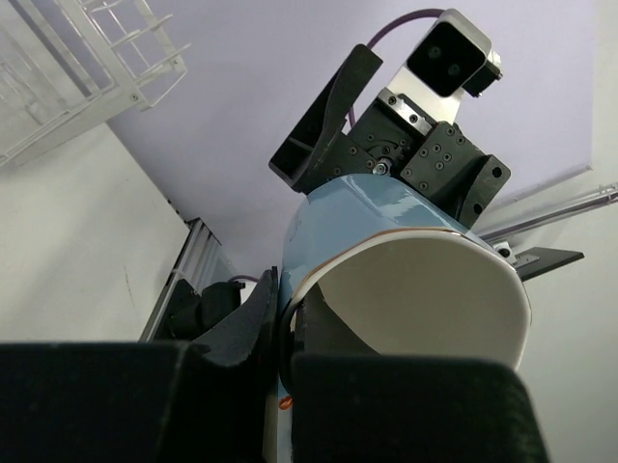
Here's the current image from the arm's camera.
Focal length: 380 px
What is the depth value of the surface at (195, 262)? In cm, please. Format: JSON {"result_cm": 80.1}
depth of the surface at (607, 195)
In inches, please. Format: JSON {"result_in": 31.1}
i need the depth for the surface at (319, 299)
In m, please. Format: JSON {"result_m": 0.110}
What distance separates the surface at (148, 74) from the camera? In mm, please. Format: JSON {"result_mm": 434}
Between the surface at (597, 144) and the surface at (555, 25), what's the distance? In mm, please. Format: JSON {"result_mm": 296}
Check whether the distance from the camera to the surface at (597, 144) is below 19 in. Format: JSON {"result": false}
